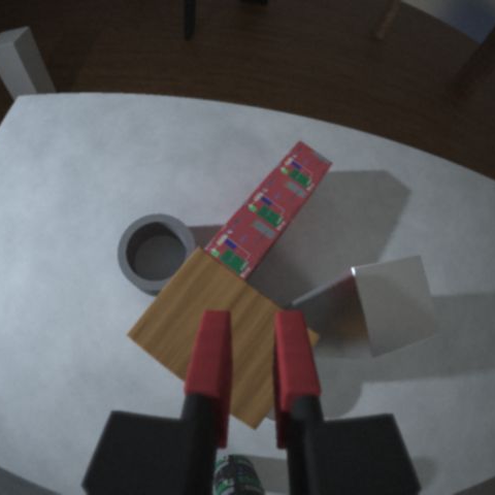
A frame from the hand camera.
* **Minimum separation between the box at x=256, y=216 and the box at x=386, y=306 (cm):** 6 cm
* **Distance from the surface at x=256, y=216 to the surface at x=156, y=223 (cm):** 13 cm
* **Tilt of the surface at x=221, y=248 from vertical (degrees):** 90 degrees
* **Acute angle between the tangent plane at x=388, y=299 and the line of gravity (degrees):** 90 degrees
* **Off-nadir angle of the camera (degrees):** 20 degrees
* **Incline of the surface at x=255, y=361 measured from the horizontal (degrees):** 0 degrees
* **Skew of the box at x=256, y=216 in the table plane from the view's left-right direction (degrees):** 54 degrees
